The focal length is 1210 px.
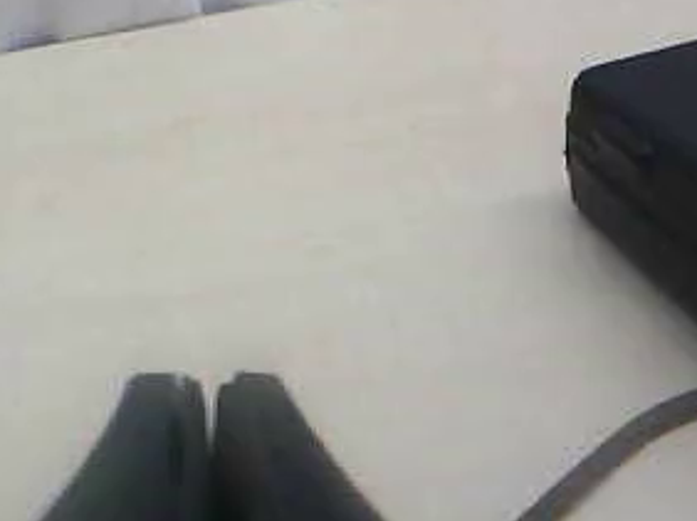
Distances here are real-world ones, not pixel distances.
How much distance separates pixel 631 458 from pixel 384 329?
9.6 centimetres

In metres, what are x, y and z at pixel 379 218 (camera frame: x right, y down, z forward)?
(0.012, -0.017, 0.484)

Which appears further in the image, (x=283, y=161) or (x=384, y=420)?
(x=283, y=161)

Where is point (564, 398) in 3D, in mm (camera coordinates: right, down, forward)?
(67, 43, 393)

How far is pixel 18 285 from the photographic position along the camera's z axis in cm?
47.0

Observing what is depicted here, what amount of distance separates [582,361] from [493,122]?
0.517 ft

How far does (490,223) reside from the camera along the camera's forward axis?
0.473 m

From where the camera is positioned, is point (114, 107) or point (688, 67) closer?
point (688, 67)

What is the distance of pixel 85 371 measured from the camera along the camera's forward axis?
42.5 centimetres

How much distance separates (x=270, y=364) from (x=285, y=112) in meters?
0.176

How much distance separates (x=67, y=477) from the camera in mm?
384

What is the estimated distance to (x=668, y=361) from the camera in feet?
1.318

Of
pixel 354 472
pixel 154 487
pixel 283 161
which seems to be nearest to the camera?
pixel 154 487

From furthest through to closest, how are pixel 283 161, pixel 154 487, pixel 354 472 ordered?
pixel 283 161 → pixel 354 472 → pixel 154 487

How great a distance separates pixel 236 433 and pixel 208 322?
0.340m

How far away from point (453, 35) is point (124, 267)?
22.4 cm

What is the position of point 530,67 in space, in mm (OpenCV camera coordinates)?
(83, -89, 570)

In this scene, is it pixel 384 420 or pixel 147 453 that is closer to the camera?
pixel 147 453

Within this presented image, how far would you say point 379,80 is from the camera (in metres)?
0.576

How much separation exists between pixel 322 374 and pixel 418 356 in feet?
0.108

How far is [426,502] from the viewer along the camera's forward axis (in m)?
0.364

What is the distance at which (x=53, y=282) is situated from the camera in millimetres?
470

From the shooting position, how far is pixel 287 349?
1.393 feet
